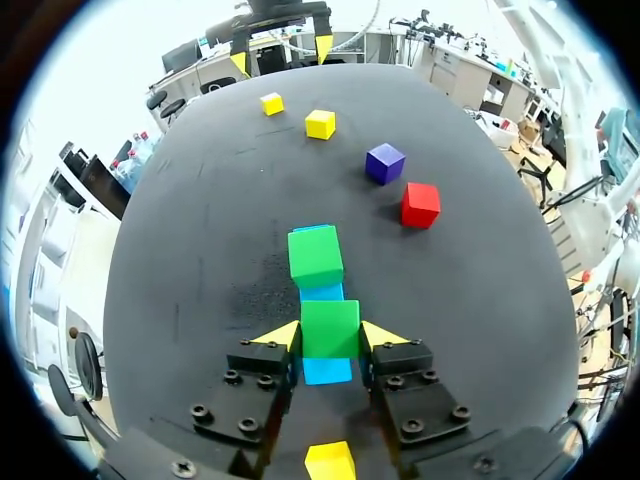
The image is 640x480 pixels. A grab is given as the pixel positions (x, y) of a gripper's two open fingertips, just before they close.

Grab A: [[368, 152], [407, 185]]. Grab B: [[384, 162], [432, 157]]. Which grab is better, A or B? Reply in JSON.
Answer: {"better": "A", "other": "finger_hits_object"}

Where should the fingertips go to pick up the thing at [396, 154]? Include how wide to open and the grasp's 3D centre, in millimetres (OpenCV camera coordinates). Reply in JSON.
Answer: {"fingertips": [[364, 153], [404, 188]], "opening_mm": 68, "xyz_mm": [61, -85, 223]}

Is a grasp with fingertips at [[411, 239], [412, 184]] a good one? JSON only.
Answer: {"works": true}

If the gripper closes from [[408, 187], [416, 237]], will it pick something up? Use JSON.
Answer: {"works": true}

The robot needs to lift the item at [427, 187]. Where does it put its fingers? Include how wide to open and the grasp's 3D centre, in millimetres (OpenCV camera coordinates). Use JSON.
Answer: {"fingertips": [[391, 206], [440, 214]], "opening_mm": 53, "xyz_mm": [87, -34, 197]}

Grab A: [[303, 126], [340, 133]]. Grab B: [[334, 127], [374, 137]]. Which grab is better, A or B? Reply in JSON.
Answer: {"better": "A", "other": "finger_hits_object"}

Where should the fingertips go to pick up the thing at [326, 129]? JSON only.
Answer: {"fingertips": [[304, 127], [339, 132]]}

